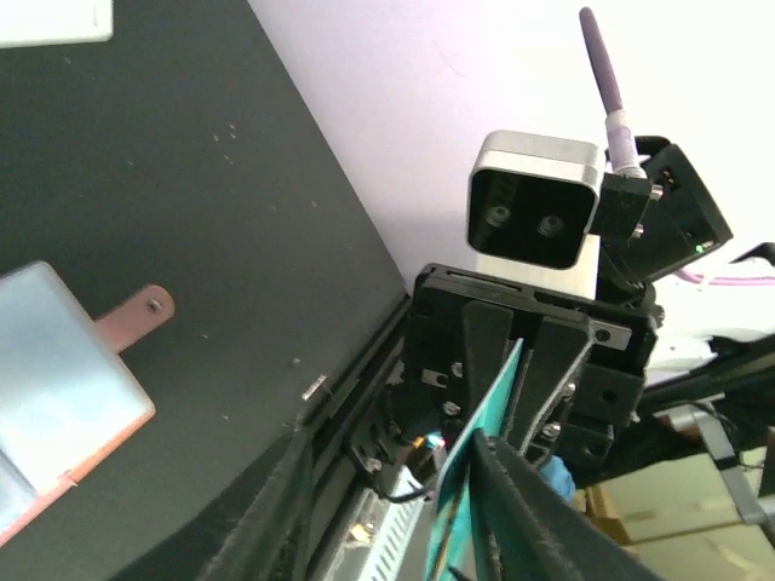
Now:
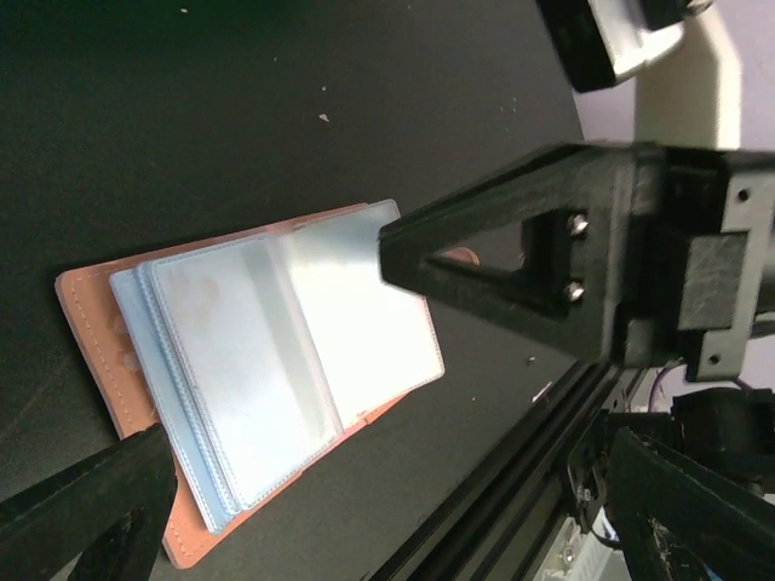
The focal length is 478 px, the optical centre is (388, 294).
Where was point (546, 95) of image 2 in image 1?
[274, 112]
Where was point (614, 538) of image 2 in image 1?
[421, 488]
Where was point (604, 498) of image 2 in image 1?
[402, 460]
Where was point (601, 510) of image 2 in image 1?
[403, 470]
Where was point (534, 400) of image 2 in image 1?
[305, 397]
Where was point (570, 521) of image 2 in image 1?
[369, 492]
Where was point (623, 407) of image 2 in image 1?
[407, 376]
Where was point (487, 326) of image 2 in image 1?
[231, 344]
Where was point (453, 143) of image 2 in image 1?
[154, 182]
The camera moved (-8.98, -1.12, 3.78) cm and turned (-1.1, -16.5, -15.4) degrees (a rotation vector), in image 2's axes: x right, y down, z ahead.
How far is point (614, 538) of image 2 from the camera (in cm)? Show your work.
In image 1: (421, 488)
Lens distortion: small
Corrected for the turn = (421, 488) rotated by (1.1, 16.5, 15.4) degrees = (508, 507)
Shift in x = 508 - 614 = -106 px
Pixels from centre = 508 - 388 = 120 px
Depth = (focal length * move right - pixels from centre * move ahead) / shift = (478 * (-8.98) - 120 * 3.78) / (-106) = (-4292.44 - 453.6) / (-106) = -4746.04 / (-106) = 44.8 cm
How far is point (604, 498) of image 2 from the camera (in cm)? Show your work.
In image 1: (402, 460)
Lens distortion: small
Corrected for the turn = (402, 460) rotated by (1.1, 16.5, 15.4) degrees = (496, 472)
Shift in x = 496 - 604 = -108 px
Pixels from centre = 496 - 388 = 108 px
Depth = (focal length * move right - pixels from centre * move ahead) / shift = (478 * (-8.98) - 108 * 3.78) / (-108) = (-4292.44 - 408.24) / (-108) = -4700.68 / (-108) = 43.5 cm
